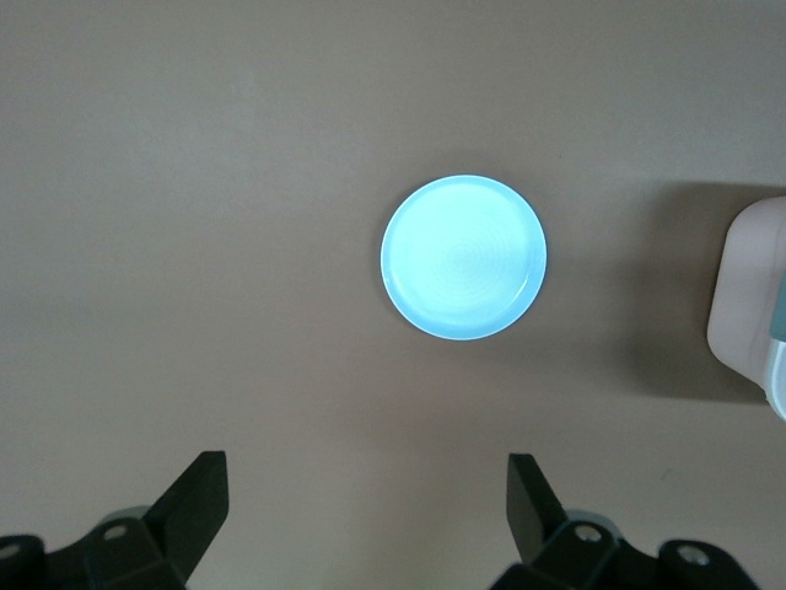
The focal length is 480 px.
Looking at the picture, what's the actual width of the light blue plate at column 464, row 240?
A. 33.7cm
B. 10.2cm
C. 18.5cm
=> C
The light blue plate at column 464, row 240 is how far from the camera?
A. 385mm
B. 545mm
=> B
